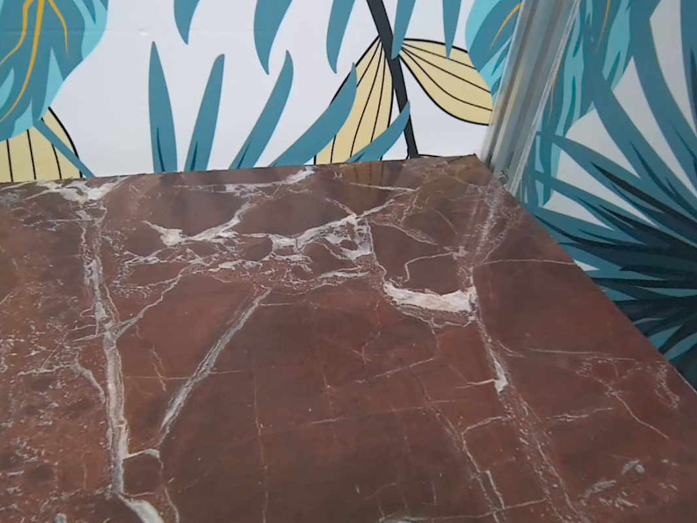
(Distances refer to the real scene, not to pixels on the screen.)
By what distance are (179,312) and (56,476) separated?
11.0 cm

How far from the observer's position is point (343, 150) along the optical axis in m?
0.474

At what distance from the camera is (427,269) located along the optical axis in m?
0.335

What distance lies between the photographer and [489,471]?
0.217 metres

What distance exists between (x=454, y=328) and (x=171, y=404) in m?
0.178

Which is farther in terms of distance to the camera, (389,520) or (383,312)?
(383,312)

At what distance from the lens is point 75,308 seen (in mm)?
275

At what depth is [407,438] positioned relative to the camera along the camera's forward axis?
0.227 m

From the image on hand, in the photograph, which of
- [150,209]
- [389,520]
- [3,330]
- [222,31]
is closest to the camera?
[389,520]

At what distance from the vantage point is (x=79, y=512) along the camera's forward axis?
18.3 centimetres

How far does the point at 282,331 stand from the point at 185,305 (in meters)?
0.067

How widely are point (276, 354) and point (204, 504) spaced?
3.54 inches

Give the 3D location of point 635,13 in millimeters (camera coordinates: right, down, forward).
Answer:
(218, -174, 365)

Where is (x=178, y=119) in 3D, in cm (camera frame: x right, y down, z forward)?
(-15.7, -12.0, 41.3)

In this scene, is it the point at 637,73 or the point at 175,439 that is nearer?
the point at 175,439

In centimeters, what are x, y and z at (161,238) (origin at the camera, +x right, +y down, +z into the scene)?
(-14.4, -1.6, 33.7)

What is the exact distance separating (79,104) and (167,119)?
0.071 meters

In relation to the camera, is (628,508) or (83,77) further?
(83,77)

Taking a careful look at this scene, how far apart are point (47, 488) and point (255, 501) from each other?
3.77 inches

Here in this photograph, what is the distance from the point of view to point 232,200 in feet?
1.257

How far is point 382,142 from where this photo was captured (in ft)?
1.581

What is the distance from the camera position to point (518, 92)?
46.2cm

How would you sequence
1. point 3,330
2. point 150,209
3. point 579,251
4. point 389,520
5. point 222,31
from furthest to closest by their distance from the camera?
point 579,251 > point 222,31 > point 150,209 > point 3,330 > point 389,520
